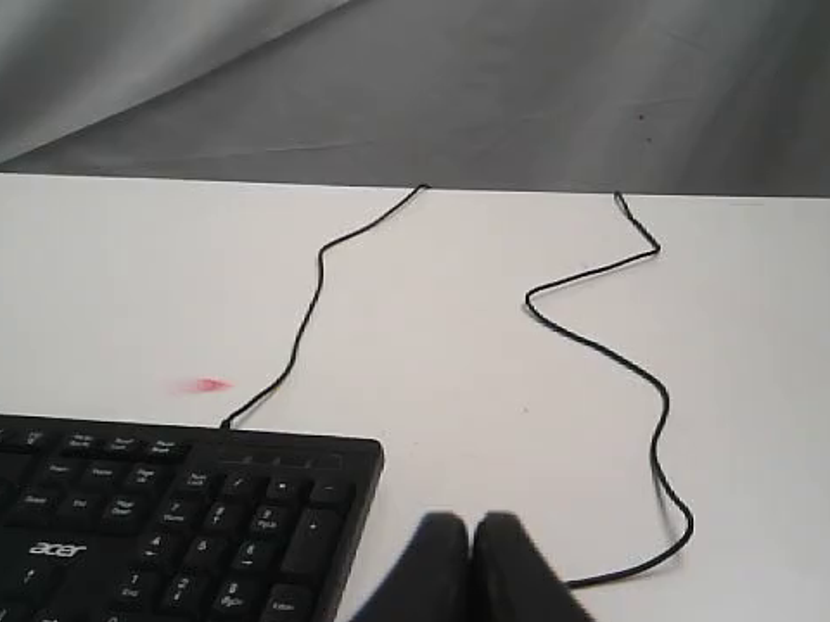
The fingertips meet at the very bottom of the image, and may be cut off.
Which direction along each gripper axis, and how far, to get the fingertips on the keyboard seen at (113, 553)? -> 13.4 cm to the left; 10.7 cm down; 18.9 cm forward
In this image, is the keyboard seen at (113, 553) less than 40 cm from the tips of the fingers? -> Yes
